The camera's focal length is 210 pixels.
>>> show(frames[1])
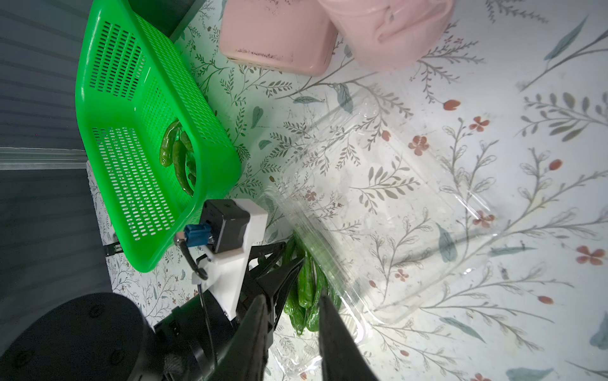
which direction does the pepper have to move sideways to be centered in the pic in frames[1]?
right
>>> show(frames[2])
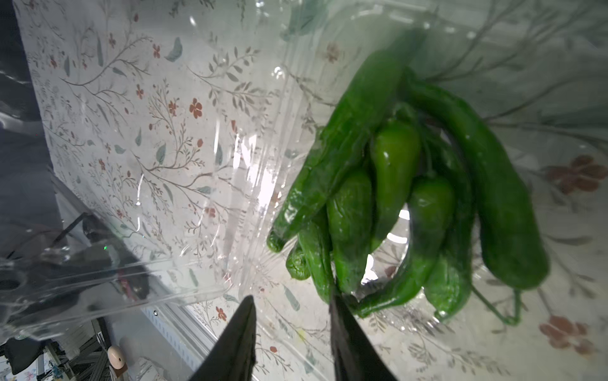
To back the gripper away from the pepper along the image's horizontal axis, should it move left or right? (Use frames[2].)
left
